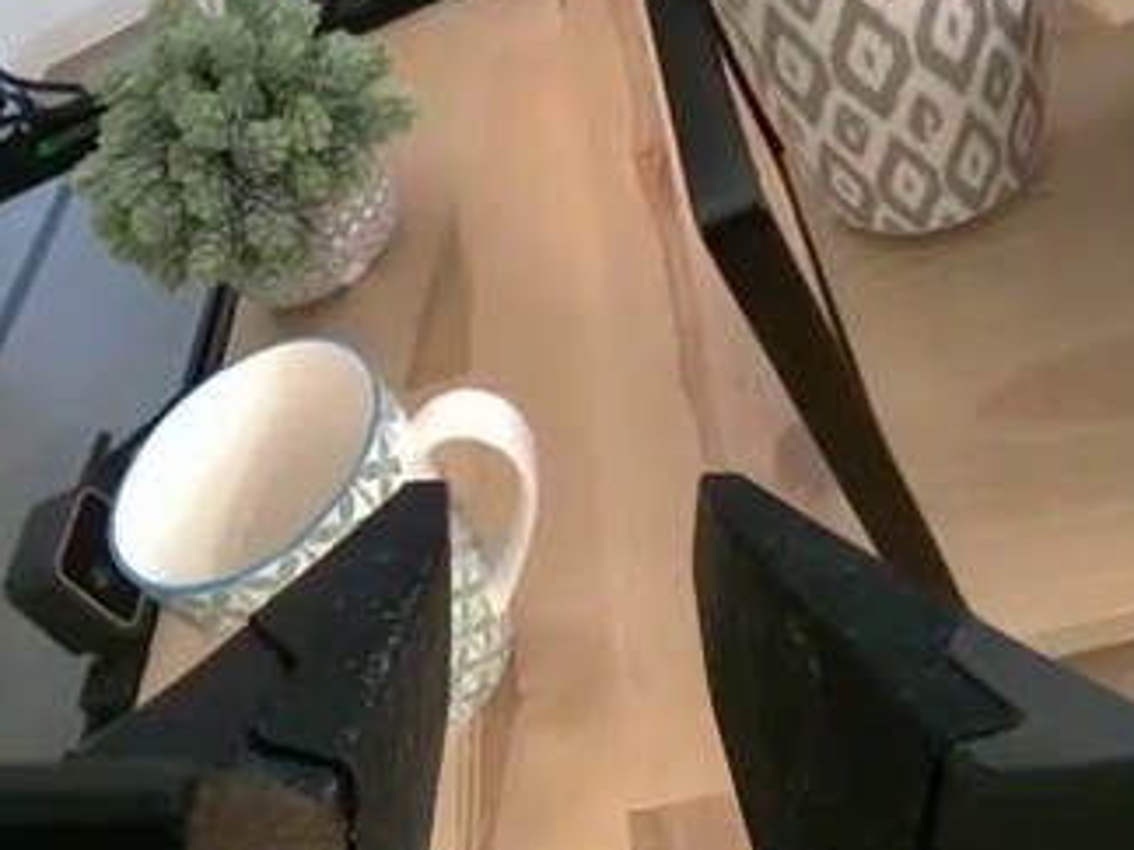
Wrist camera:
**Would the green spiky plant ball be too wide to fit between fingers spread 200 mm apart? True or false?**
false

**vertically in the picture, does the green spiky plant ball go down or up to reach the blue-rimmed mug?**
down

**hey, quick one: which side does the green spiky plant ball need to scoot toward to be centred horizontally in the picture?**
right

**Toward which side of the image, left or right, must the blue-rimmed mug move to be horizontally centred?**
right

